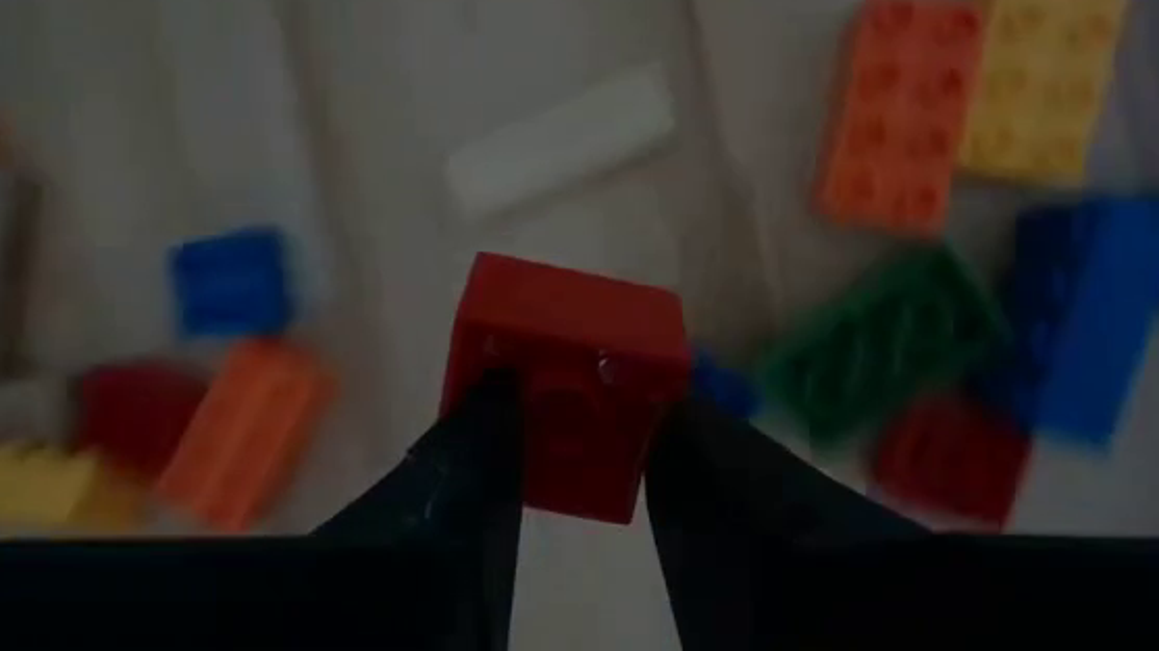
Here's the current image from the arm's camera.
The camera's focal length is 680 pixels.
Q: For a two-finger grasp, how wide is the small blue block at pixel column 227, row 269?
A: It measures about 3.6 cm.
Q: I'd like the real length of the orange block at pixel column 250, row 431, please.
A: 6.5 cm, roughly.
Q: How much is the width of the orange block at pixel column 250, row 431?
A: Probably around 3.6 cm.
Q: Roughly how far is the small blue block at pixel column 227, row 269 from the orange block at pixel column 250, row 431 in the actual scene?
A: Approximately 5.4 cm.
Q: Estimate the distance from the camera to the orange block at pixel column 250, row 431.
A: Its depth is about 22.2 cm.
